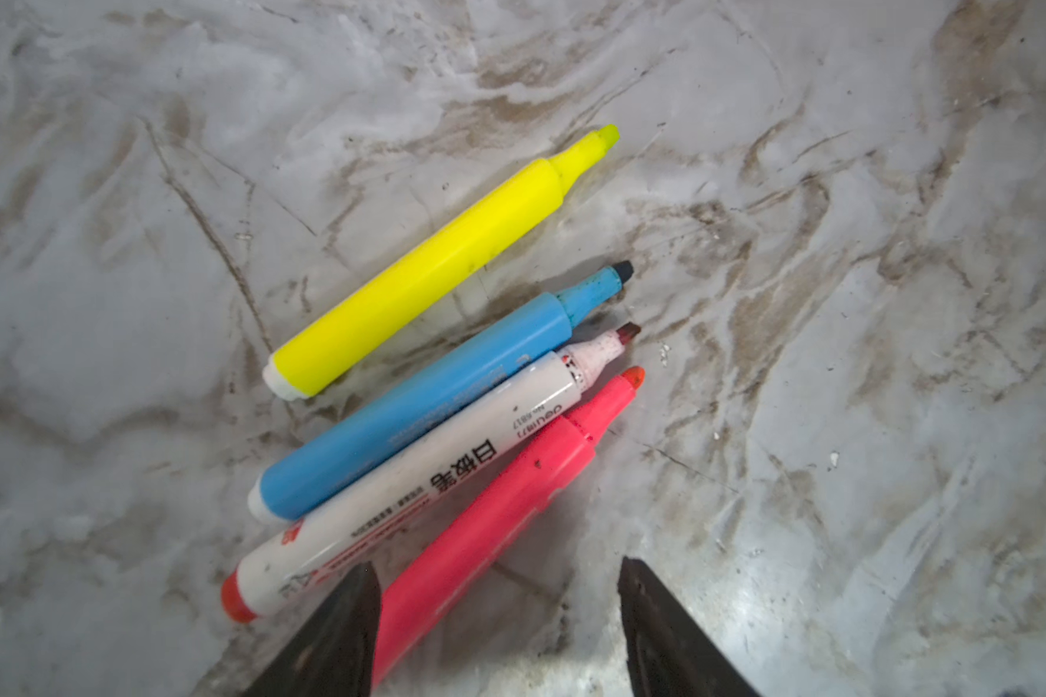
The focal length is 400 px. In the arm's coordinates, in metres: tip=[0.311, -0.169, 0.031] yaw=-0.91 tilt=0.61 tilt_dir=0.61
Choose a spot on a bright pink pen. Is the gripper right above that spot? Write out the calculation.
Bright pink pen: at (452, 562)
Spot straight below the gripper: (502, 564)
Gap right in the image ≈ -0.014 m
Gap up in the image ≈ 0.002 m
Image right, in the arm's axes = (cos(yaw), sin(yaw)) = (cos(-0.91), sin(-0.91)) = (0.614, -0.790)
Image up, in the arm's axes = (-sin(yaw), cos(yaw)) = (0.790, 0.614)
Move = gap right · image right + gap up · image up = -0.014 · (0.614, -0.790) + 0.002 · (0.790, 0.614) = (-0.007, 0.012) m
New position = tip + move = (0.311, -0.169) + (-0.007, 0.012) = (0.304, -0.157) m
Distance to move = √((-0.007)² + 0.012²) = 0.014 m
Lined up (within 0.02 m)? 0.014 < 0.02, so yes
